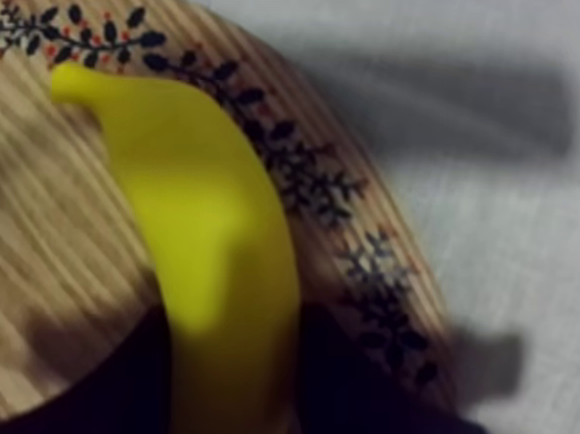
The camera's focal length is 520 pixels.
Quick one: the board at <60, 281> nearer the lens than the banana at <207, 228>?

no

